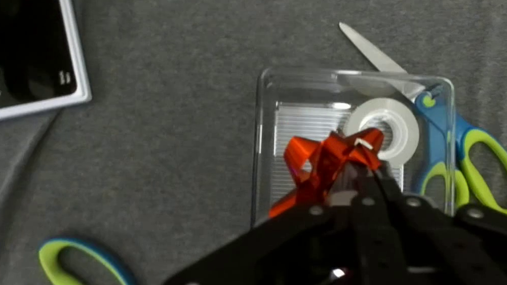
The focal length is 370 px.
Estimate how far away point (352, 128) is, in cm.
27.5
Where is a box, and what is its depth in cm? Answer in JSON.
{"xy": [26, 48], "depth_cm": 25.4}
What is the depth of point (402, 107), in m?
0.27
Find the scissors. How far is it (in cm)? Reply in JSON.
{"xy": [462, 131], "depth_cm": 29.0}
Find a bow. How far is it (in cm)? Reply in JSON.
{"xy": [330, 157], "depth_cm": 17.0}
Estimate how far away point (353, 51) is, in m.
0.29
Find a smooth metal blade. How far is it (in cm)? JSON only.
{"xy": [371, 51], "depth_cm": 29.6}
